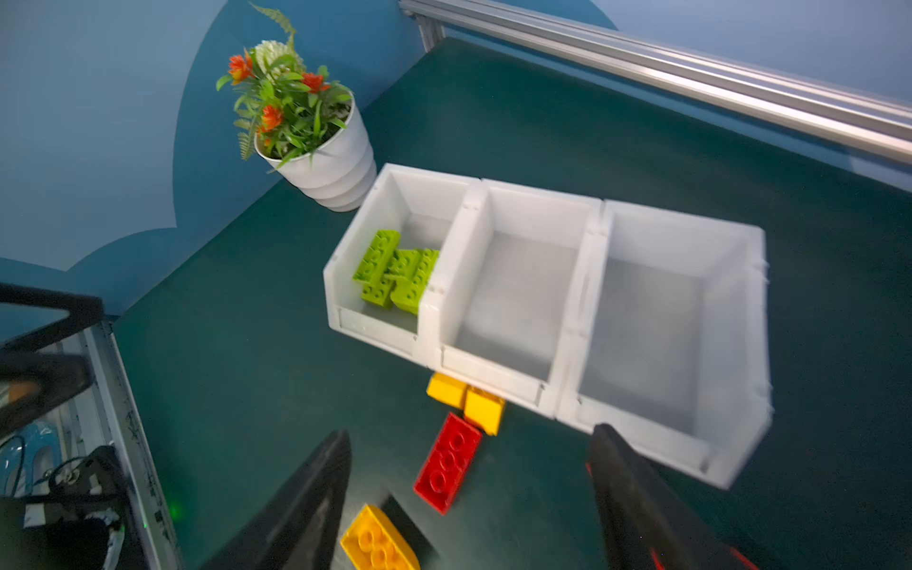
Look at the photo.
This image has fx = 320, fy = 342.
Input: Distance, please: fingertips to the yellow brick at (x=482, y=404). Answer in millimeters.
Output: 206 millimeters
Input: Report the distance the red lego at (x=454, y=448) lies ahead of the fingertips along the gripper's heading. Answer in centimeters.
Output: 12.0 centimeters
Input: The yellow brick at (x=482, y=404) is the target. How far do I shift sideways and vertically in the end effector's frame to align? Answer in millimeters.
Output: right: 26 millimeters, then down: 147 millimeters
